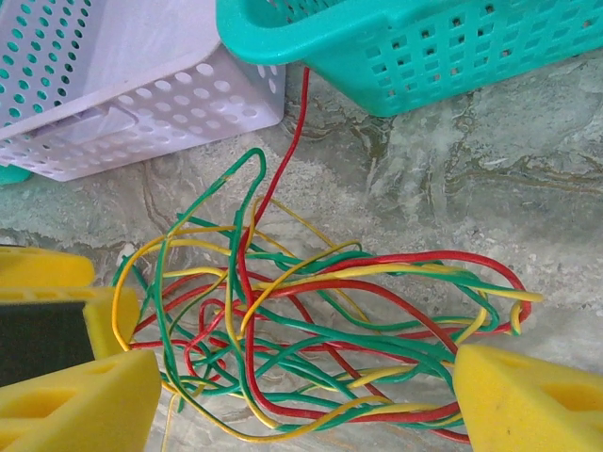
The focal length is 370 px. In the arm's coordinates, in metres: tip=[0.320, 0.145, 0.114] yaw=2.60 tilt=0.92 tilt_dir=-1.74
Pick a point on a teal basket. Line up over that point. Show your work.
Teal basket: pixel (399, 56)
Where the gripper would land: (388, 371)
Error right in the picture ~ 0.031 m
Error up in the picture ~ 0.119 m
Picture right, in the arm's axes = (cos(yaw), sin(yaw)) = (cos(2.60), sin(2.60)) = (-0.857, 0.516)
Picture up, in the arm's axes = (-sin(yaw), cos(yaw)) = (-0.516, -0.857)
Move = error right * picture right + error up * picture up = 0.031 * (-0.857, 0.516) + 0.119 * (-0.516, -0.857) = (-0.088, -0.086) m
Goal = tip + move = (0.320, 0.145) + (-0.088, -0.086) = (0.232, 0.059) m
Distance to move = sqrt((-0.088)**2 + (-0.086)**2) = 0.123 m
Lined up before the move (within 0.02 m)? 0.123 >= 0.02, so no
